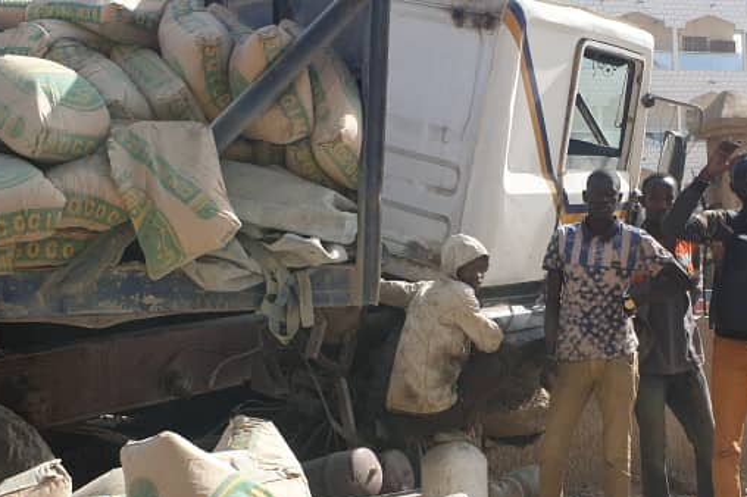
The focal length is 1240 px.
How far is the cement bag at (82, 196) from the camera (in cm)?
377.3
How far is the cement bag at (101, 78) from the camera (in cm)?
407.8
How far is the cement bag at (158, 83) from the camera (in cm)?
414.1
